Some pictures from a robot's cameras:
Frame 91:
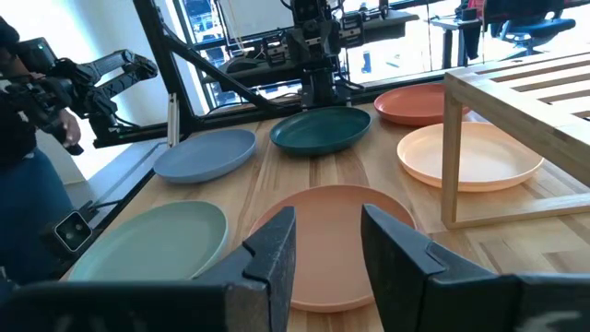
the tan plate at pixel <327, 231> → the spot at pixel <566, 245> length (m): 0.23
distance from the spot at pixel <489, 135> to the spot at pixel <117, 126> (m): 0.90
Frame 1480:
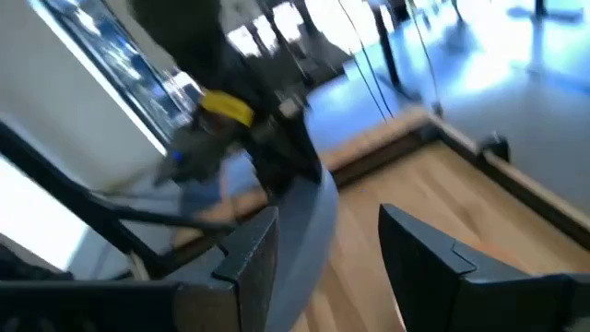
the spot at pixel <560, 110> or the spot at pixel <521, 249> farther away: spot at pixel <560, 110>
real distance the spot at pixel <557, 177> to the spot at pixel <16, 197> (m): 3.74
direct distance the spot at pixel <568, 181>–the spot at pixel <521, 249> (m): 1.31
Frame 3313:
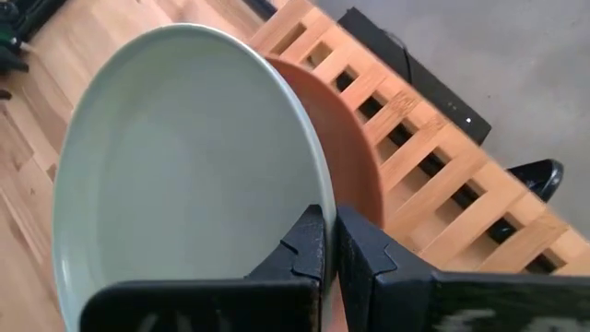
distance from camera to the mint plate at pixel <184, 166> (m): 0.16
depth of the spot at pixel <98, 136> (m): 0.17
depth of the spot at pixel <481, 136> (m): 0.66
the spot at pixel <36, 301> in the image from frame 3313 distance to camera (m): 0.44
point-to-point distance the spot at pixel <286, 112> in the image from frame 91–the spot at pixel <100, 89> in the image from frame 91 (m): 0.47
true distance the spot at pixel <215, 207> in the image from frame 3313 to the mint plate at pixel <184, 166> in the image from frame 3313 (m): 0.03
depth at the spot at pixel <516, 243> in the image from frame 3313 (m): 0.17
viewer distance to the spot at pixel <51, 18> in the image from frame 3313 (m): 0.52
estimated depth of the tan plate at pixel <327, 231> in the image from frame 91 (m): 0.36
